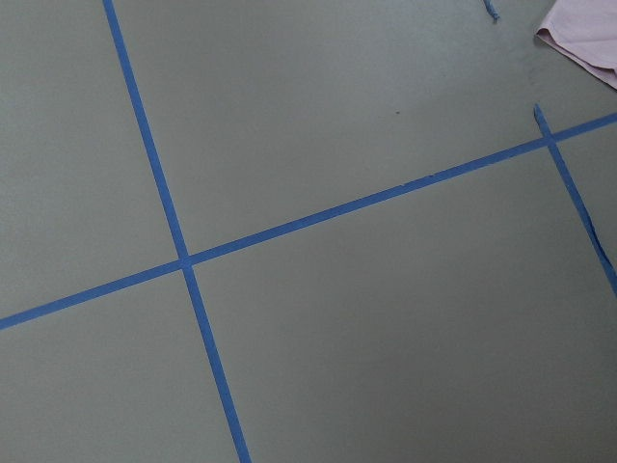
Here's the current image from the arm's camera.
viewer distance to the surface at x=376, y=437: 16.7in
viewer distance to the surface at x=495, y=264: 17.9in
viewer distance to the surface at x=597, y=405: 17.1in
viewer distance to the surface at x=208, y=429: 16.6in
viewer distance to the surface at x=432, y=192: 18.4in
